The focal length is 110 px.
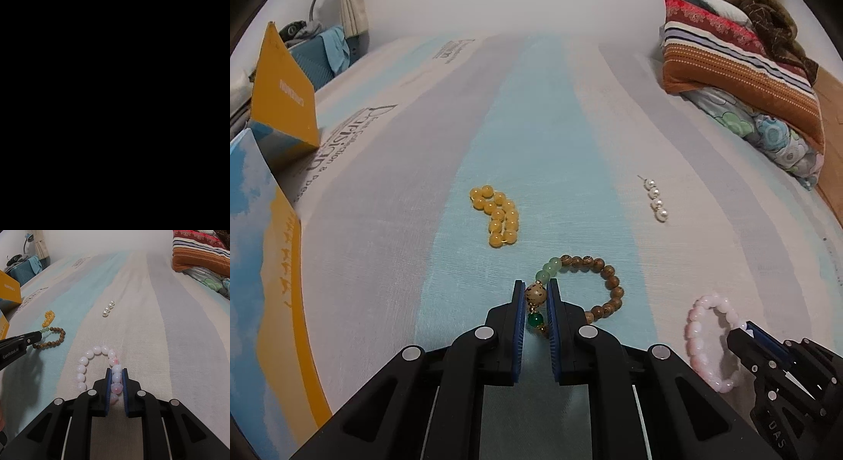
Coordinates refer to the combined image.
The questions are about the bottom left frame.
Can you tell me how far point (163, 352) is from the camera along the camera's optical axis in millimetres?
150

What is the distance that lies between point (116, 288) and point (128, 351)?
0.230 m

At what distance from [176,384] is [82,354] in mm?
136

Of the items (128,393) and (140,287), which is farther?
(140,287)

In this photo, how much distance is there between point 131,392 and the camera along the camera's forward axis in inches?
3.09

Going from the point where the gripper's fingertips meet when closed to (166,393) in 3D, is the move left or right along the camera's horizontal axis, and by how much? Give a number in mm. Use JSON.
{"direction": "right", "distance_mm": 58}

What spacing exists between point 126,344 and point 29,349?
7.27 inches

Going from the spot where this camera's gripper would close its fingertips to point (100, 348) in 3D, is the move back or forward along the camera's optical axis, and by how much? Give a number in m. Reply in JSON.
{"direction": "forward", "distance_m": 0.024}

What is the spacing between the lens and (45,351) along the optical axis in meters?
0.160

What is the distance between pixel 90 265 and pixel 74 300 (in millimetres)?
507

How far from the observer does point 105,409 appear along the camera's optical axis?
2.51 inches

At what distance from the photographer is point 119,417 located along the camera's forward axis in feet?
0.333

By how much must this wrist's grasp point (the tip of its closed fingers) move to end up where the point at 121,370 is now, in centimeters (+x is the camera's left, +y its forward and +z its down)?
(-0.3, 0.2, -0.6)

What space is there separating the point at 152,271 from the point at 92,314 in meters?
0.458

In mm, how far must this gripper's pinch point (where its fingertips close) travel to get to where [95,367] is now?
33

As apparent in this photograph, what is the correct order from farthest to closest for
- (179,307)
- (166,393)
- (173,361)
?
(179,307)
(173,361)
(166,393)

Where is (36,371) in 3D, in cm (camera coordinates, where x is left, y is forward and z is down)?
(12.7, 13.9, 4.2)

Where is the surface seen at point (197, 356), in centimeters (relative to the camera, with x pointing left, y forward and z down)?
(-13.5, 14.0, 1.8)

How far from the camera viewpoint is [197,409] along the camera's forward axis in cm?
9.3

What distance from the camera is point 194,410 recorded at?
93mm

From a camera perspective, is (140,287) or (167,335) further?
(140,287)

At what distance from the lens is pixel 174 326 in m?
0.183

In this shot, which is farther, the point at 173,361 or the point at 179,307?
the point at 179,307

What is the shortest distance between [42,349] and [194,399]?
0.822 feet

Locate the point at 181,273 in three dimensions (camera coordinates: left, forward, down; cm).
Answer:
(-41.2, 48.4, -45.1)

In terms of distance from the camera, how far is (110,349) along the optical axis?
0.150 m

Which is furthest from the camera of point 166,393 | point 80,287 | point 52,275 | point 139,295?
point 52,275
